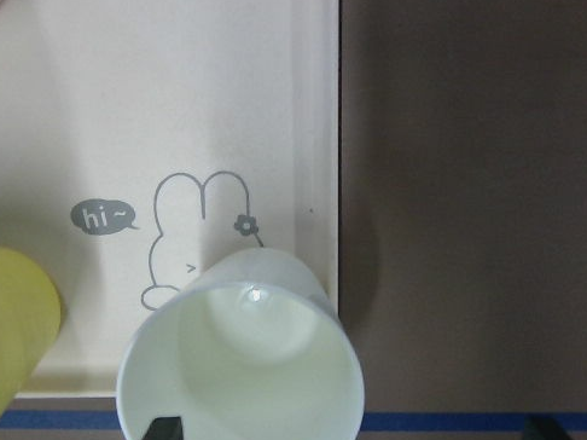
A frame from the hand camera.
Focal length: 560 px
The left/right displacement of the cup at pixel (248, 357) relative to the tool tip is 4 cm left.
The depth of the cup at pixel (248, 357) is 26 cm.
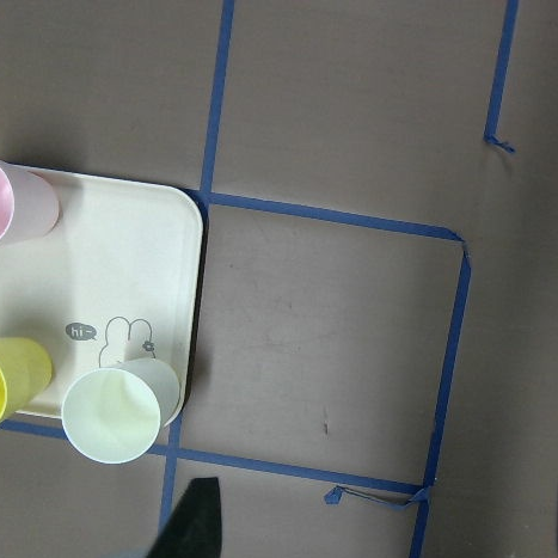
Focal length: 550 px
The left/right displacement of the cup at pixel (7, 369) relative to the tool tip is 28 cm left.
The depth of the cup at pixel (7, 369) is 43 cm.
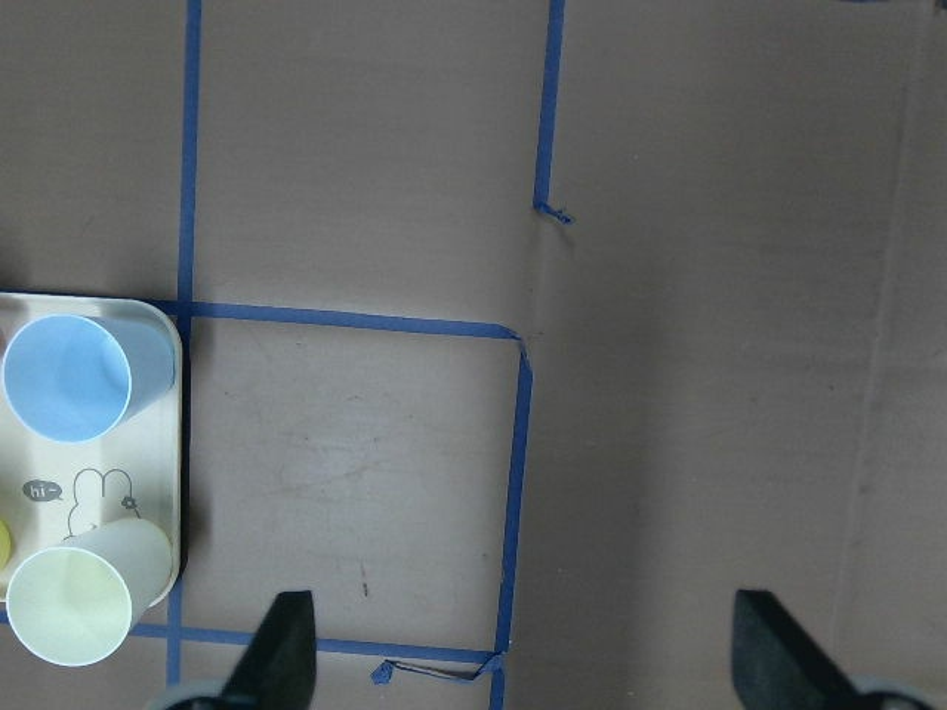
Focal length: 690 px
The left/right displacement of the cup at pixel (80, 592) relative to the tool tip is 29 cm left.
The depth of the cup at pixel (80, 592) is 47 cm.
